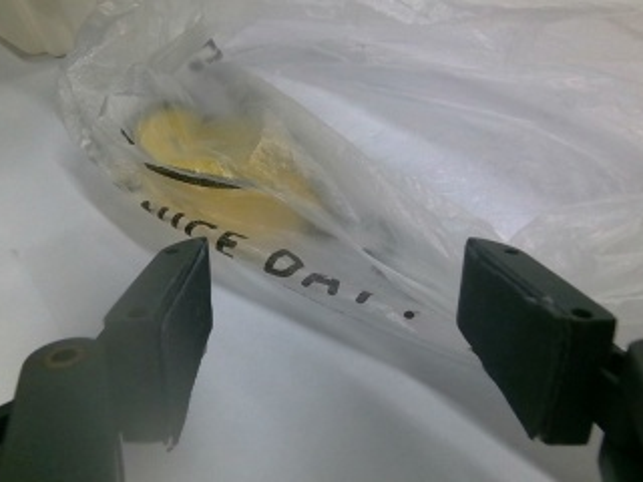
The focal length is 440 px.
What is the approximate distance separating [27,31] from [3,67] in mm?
36

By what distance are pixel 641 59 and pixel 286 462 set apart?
0.32 metres

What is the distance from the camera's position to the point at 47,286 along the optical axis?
17.2cm

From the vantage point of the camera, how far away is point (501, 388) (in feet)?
0.28

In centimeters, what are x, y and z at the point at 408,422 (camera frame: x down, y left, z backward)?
(5.6, -2.7, -13.6)

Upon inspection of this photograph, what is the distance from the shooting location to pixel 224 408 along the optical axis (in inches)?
5.47

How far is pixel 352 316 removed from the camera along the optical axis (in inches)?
6.34

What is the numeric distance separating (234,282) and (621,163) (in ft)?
0.61

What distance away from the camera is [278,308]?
0.16 meters

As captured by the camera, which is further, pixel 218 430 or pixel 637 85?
pixel 637 85

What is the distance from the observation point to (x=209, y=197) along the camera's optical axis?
190 millimetres

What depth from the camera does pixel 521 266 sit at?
0.278ft

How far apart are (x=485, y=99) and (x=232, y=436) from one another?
8.60 inches

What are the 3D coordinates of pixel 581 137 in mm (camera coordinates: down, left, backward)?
(-52, -129, -224)

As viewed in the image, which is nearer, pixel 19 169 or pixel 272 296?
pixel 272 296

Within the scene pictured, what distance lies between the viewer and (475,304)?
0.303ft

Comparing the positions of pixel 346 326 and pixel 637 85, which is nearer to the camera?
pixel 346 326
